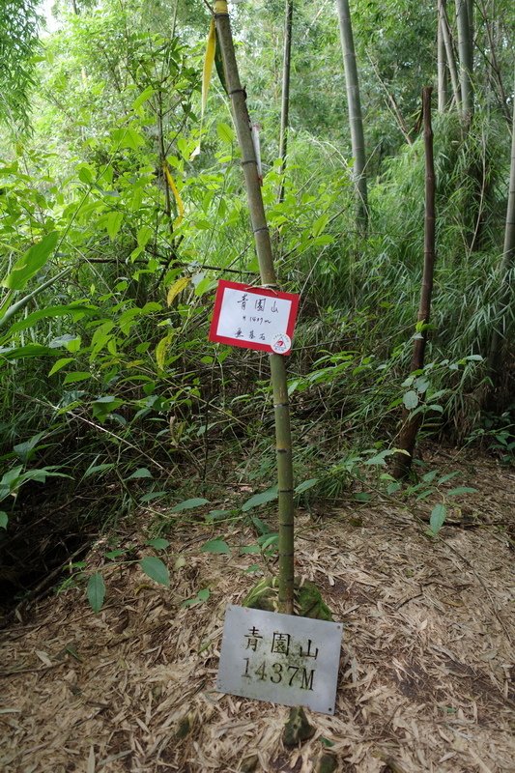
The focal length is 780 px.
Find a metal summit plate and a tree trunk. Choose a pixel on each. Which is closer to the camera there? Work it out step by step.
Metal summit plate: pixel (280, 658), depth ≈ 201.8 cm
Tree trunk: pixel (424, 295), depth ≈ 276.3 cm
Comparison: 201.8 < 276.3
Answer: metal summit plate
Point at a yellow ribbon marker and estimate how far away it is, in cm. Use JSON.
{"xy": [206, 75], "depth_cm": 193.6}
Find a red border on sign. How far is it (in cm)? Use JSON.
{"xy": [256, 293], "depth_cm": 195.1}
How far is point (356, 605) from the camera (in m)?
2.246
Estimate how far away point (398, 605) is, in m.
2.262
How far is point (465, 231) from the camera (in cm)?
379.5
